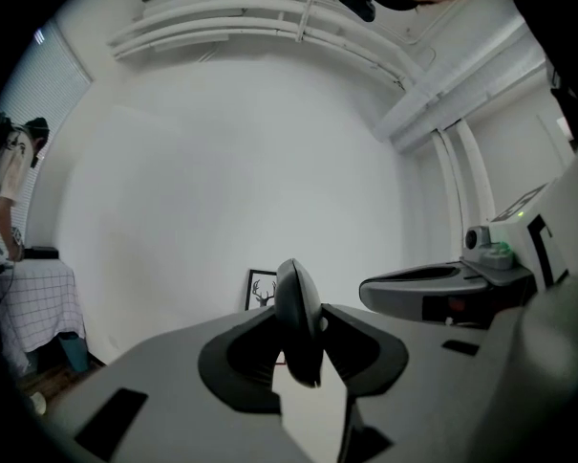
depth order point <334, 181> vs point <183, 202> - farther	point <334, 181>
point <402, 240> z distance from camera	76.4 cm
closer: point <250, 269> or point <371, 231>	point <250, 269>
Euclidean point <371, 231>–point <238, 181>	74.2 cm
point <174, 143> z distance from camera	62.3 cm
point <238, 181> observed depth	65.3 cm
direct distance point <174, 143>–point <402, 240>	148.5 cm
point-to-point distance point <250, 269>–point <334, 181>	61.3 cm
